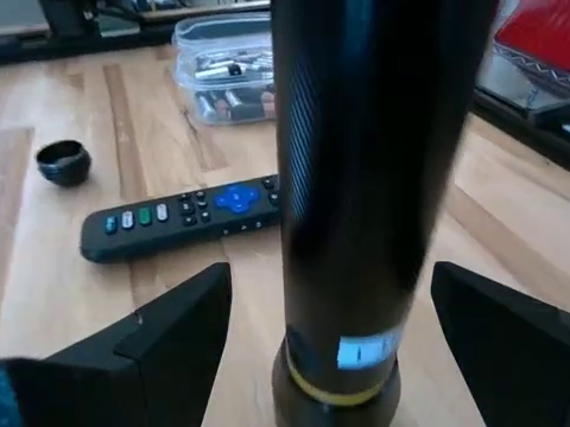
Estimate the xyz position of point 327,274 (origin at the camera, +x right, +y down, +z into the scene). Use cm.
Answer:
(1.0, 1.4, 8.9)

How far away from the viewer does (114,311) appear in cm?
21.1

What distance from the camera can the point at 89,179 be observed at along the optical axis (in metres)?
0.305

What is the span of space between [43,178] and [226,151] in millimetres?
145

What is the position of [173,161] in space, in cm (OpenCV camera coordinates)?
(-9.1, -4.3, 32.1)

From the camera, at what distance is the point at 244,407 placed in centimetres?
17.0

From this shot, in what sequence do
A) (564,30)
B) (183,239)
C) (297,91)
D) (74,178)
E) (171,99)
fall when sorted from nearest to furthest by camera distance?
(297,91), (183,239), (74,178), (171,99), (564,30)

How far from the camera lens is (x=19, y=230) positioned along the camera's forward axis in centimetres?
26.4

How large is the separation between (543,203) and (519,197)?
0.016 metres

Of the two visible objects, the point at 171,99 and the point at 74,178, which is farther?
the point at 171,99

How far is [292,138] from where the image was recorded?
0.075 meters

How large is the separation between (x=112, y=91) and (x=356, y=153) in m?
0.433

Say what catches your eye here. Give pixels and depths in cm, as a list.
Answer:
- flashlight (374, 178): 7.1 cm

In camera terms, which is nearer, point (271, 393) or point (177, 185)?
point (271, 393)

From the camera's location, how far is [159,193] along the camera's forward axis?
0.949 ft

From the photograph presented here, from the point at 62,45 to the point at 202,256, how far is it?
432 millimetres

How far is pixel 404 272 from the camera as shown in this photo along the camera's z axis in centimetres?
9.0

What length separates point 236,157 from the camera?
0.325 meters
